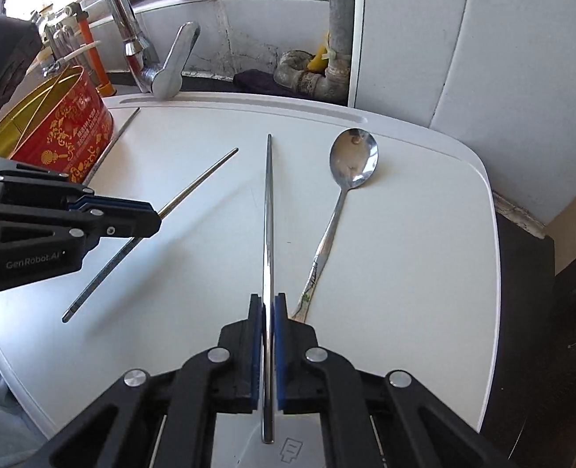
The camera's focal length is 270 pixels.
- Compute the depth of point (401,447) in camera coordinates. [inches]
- Around 1.8 inches.
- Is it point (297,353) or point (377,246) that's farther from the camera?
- I'd go with point (377,246).
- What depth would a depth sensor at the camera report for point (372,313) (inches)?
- The camera is 5.8 inches from point (372,313).
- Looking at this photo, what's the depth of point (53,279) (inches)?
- Close to 6.5 inches.
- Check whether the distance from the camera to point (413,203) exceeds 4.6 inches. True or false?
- true
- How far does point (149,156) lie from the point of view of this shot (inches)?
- Point (149,156) sits about 8.9 inches away.
